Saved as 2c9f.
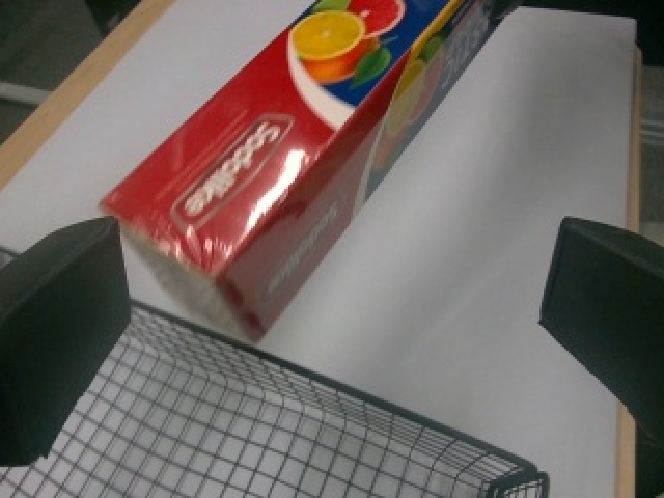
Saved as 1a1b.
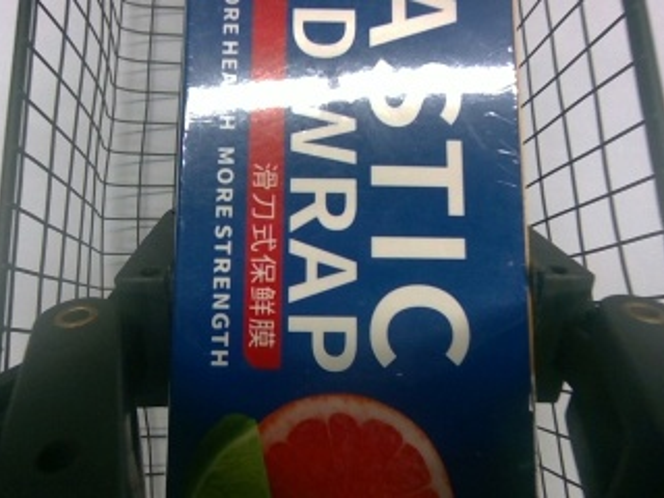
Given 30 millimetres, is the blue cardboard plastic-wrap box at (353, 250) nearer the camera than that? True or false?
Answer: False
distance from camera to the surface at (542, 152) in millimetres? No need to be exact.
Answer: Approx. 190 millimetres
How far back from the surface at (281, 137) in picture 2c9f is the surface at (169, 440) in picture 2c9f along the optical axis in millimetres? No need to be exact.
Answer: Approx. 124 millimetres
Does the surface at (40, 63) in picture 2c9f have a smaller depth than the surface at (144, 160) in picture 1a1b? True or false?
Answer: False
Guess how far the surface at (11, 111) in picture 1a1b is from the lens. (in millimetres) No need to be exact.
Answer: Approx. 96 millimetres
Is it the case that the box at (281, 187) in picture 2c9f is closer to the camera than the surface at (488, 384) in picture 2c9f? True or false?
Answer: True
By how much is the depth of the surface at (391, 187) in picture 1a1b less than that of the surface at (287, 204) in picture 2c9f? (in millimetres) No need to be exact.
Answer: 73 millimetres
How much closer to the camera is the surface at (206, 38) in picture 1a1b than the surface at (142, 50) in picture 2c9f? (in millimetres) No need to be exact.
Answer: 438 millimetres
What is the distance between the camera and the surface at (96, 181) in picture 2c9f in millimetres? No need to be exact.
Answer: Approx. 391 millimetres
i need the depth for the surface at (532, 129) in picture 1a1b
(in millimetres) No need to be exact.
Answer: Approx. 192 millimetres
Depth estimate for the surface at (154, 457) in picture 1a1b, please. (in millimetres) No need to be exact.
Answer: Approx. 151 millimetres
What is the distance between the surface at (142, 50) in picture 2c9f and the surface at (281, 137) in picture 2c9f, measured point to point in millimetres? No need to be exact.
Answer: Approx. 449 millimetres
